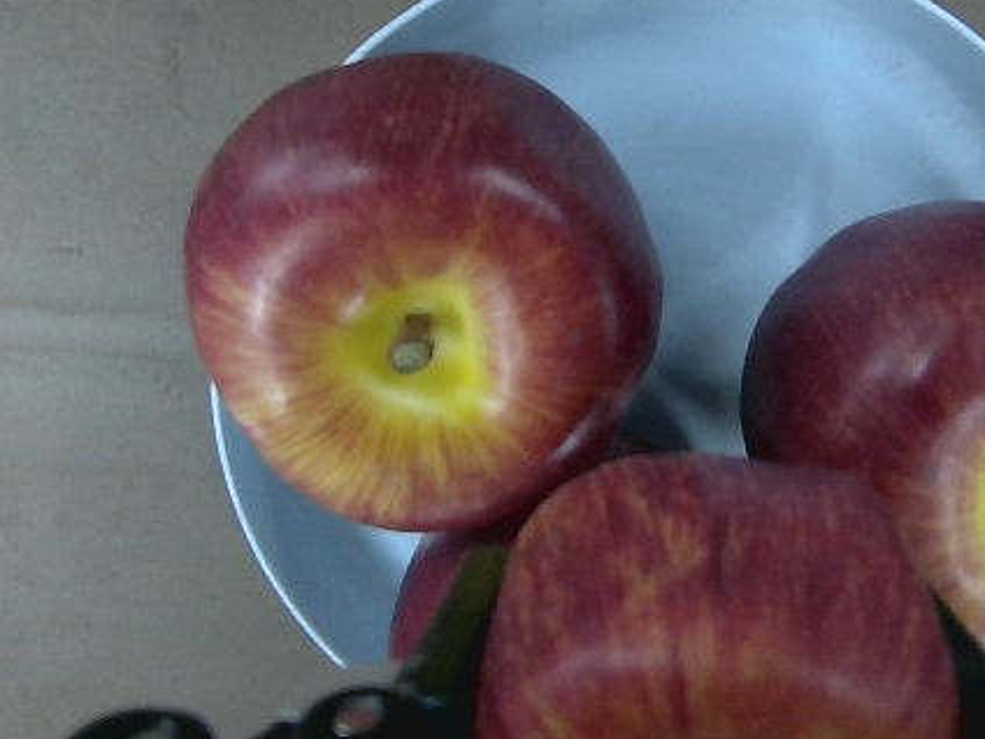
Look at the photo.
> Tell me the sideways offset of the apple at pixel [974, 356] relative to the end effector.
4.4 centimetres to the right
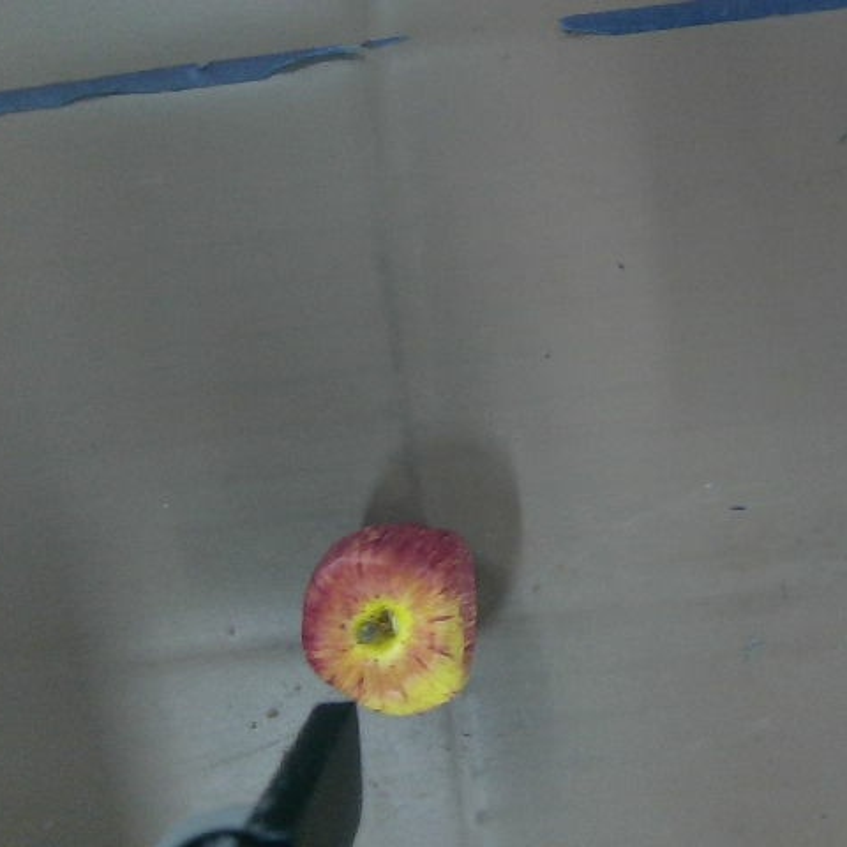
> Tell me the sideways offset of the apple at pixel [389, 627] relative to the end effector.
6.9 centimetres to the left
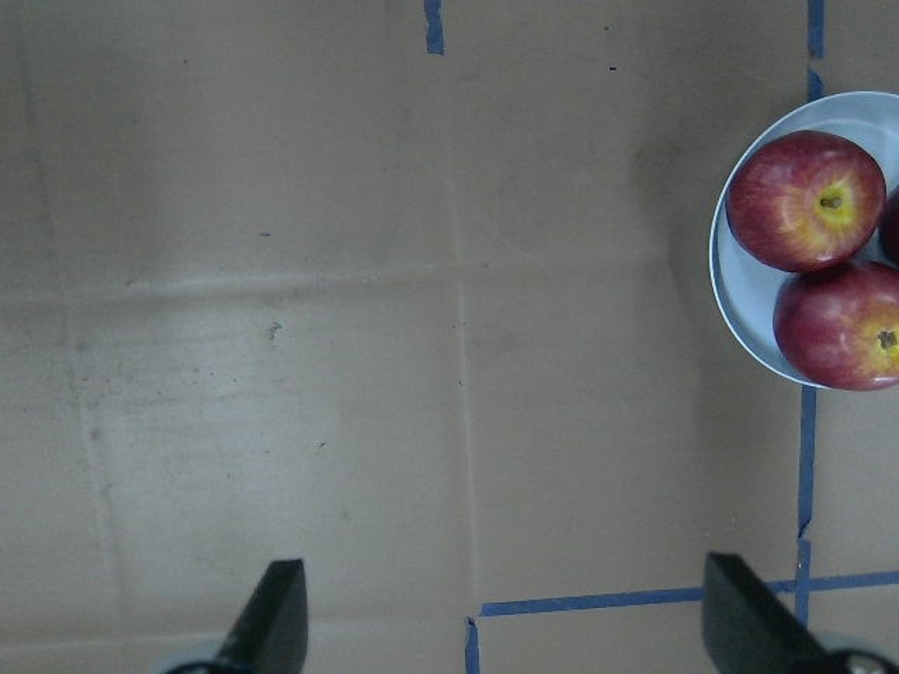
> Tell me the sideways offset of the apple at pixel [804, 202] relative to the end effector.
17.4 centimetres to the right
